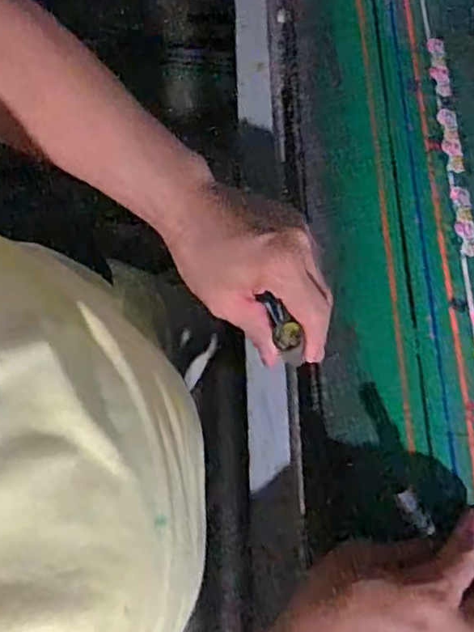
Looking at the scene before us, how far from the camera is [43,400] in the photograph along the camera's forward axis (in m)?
0.298

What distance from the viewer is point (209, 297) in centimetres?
47.0

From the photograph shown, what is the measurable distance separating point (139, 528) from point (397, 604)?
184mm

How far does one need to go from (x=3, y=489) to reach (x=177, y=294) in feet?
1.445

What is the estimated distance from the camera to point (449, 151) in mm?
560

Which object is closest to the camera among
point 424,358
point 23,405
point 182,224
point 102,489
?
point 23,405

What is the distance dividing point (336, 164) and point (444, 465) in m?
0.262

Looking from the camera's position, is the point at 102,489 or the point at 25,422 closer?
the point at 25,422

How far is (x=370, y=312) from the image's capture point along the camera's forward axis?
55.3 centimetres

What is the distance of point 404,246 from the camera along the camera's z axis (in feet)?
1.839

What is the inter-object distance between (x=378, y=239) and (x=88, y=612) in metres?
0.370

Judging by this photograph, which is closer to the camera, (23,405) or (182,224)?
(23,405)

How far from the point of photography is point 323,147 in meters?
0.585

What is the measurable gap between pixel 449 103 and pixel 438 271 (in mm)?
157

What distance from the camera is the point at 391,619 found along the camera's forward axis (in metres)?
0.432

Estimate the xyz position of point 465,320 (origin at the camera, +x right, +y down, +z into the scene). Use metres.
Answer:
(0.186, -0.001, 0.540)

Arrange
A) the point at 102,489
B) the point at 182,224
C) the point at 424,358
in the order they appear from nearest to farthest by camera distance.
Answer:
the point at 102,489 < the point at 182,224 < the point at 424,358

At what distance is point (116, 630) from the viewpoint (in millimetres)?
329

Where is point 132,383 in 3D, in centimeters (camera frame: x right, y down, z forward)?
(-5.9, 3.4, 37.6)

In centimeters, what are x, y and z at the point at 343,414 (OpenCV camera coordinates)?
(8.3, 7.1, 53.8)

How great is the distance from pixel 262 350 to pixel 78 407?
186 mm

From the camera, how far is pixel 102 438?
32.9 centimetres

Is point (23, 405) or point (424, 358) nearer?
point (23, 405)
